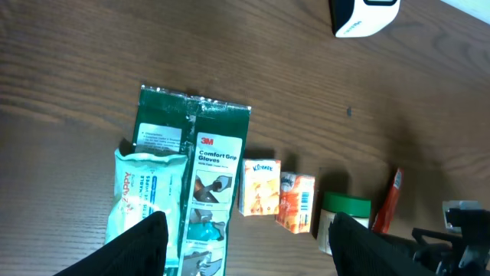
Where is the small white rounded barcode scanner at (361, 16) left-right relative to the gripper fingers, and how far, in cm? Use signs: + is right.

+16.6

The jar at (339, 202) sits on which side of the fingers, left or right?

right

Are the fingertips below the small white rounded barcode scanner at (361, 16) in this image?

yes

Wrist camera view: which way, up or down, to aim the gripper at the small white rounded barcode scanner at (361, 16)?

up

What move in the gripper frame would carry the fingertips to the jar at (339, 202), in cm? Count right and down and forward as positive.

(+12.9, +16.1, +20.1)

